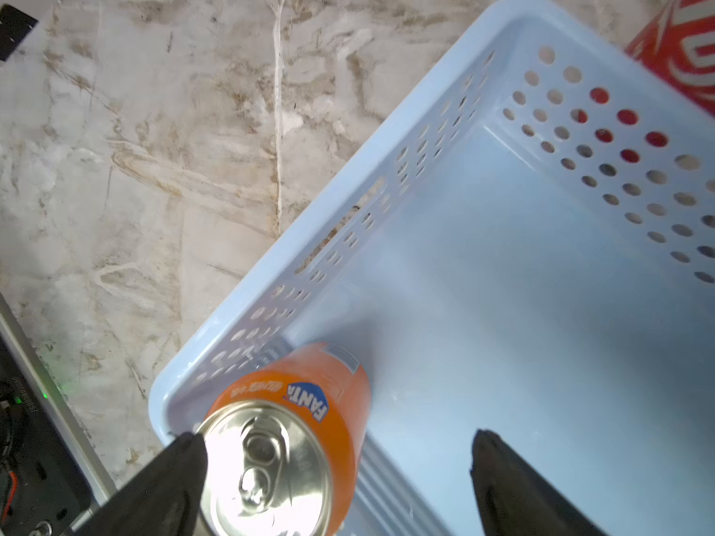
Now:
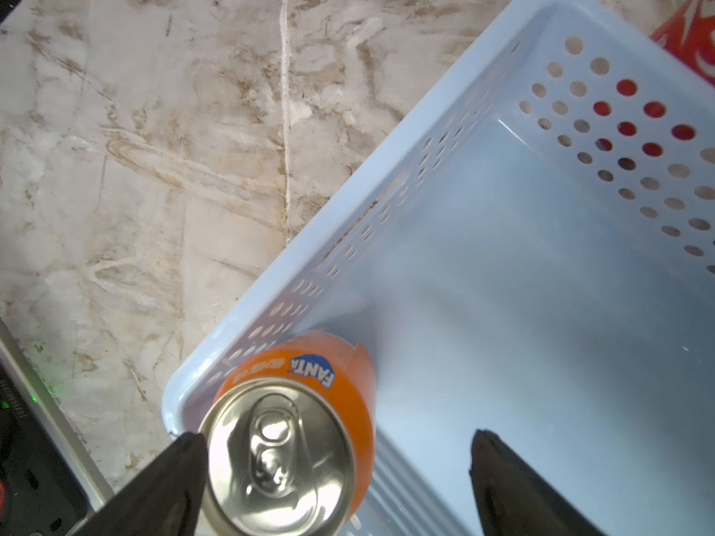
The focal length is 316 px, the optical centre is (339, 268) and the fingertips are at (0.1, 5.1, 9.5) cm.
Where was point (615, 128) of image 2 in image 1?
[593, 134]
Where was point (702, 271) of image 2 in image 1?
[691, 277]
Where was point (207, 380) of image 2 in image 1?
[193, 380]
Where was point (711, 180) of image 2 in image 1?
[688, 186]
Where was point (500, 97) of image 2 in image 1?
[483, 104]
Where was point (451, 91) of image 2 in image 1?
[426, 99]
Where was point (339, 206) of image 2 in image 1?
[317, 211]
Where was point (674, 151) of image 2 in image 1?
[650, 158]
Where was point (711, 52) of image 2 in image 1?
[683, 59]
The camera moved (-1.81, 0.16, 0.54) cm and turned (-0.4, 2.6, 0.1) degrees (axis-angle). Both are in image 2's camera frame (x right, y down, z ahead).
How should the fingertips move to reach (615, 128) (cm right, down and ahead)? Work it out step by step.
Same point in image 1: (593, 134)
Lens distortion: small
Corrected for the turn = (593, 134) rotated by (0.4, -2.6, -0.1) degrees = (571, 136)
Shift in x = 571 - 615 = -44 px
Pixels from centre = 571 - 339 = 232 px
Depth = (focal length · move right - pixels from centre · move ahead) / shift = (316 · (-1.81) - 232 · 0.54) / (-44) = (-571.96 - 125.28) / (-44) = -697.24 / (-44) = 15.8 cm
Right of the camera ≈ 13.8 cm
Down from the camera ≈ -6.6 cm
From the fingertips = (right, down, depth) - fingertips = (13.8, -6.6, 15.8) - (0.1, 5.1, 9.5) = (13.7, -11.7, 6.3) cm
Between the fingers? no
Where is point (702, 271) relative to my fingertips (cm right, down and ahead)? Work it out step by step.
Same point in image 1: (691, 277)
Lens distortion: small
Corrected for the turn = (691, 277) rotated by (0.4, -2.6, -0.1) degrees = (660, 274)
Shift in x = 660 - 702 = -42 px
Pixels from centre = 660 - 339 = 321 px
Depth = (focal length · move right - pixels from centre · move ahead) / shift = (316 · (-1.81) - 321 · 0.54) / (-42) = (-571.96 - 173.34) / (-42) = -745.3 / (-42) = 17.7 cm
Right of the camera = (x - centre x) · depth / focal length = (702 - 339) · 17.7 / 316 = 20.3 cm
Down from the camera = (y - centre y) · depth / focal length = (271 - 268) · 17.7 / 316 = 0.2 cm
From the fingertips = (right, down, depth) - fingertips = (20.3, 0.2, 17.7) - (0.1, 5.1, 9.5) = (20.2, -4.9, 8.2) cm
Between the fingers? no
